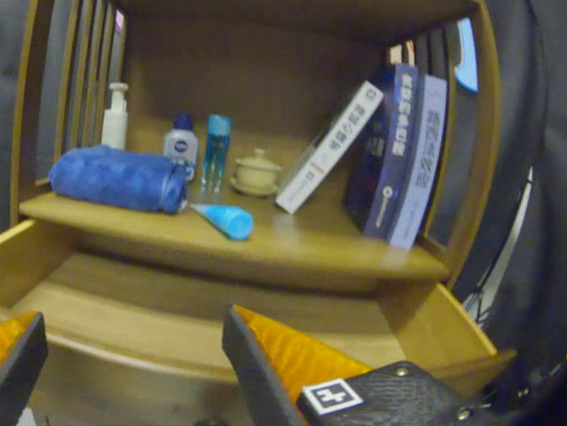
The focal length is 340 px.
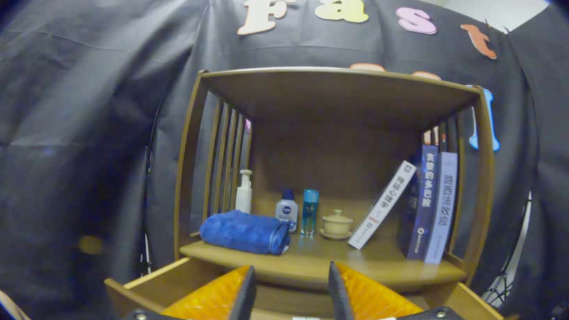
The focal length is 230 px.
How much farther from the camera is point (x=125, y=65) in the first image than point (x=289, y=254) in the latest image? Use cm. 15.5
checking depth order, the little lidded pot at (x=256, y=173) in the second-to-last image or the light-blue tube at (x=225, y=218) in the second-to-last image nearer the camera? light-blue tube
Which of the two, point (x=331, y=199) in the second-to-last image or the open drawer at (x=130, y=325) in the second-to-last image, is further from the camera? point (x=331, y=199) in the second-to-last image
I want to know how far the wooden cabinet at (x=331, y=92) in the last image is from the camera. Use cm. 44.4
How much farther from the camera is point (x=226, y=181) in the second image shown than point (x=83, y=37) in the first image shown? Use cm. 19.2
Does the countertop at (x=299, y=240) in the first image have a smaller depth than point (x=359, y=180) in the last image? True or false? true
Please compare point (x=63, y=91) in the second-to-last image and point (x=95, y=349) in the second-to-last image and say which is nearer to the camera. point (x=95, y=349) in the second-to-last image
